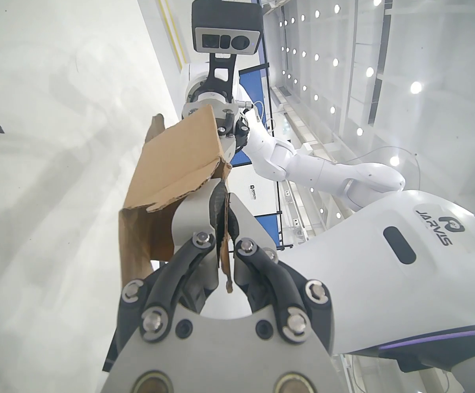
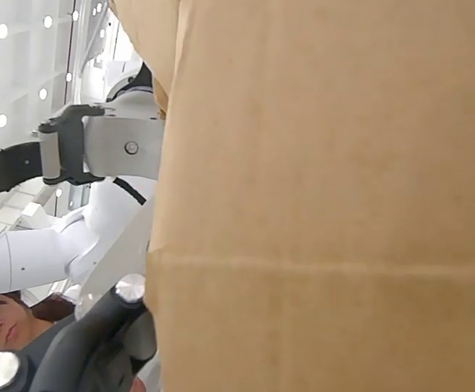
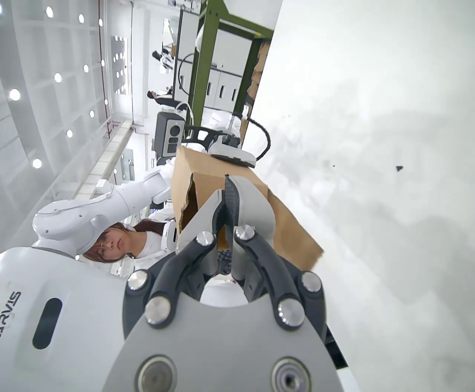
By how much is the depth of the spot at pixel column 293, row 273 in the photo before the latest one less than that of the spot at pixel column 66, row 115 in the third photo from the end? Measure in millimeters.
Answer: 167 millimeters
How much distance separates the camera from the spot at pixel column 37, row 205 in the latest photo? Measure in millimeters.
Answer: about 3627 millimeters
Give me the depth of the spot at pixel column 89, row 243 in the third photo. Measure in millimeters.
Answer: about 448 millimeters
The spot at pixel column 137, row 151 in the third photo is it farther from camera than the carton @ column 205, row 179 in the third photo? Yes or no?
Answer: yes
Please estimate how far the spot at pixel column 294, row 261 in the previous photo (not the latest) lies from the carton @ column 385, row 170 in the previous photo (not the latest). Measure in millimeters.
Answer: about 21 millimeters
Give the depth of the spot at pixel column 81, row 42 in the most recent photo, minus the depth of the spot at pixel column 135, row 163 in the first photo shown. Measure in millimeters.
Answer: 4023 millimeters
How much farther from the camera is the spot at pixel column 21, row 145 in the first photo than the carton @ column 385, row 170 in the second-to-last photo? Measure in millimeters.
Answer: 110 millimeters
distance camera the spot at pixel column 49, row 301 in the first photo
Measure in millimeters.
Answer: about 174 millimeters
